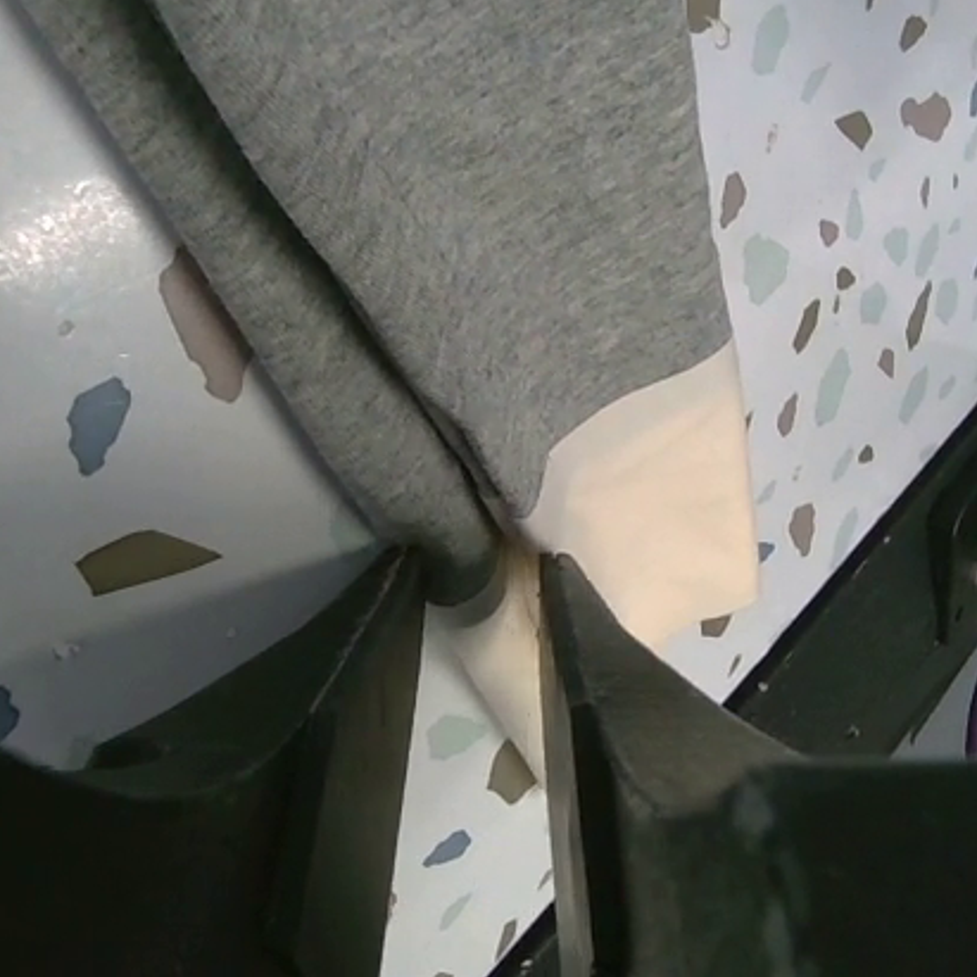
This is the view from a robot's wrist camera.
Operator: Euclidean distance, fingertips → the grey cloth at [419, 39]? In centimeters, please. Round it.
Robot: 8
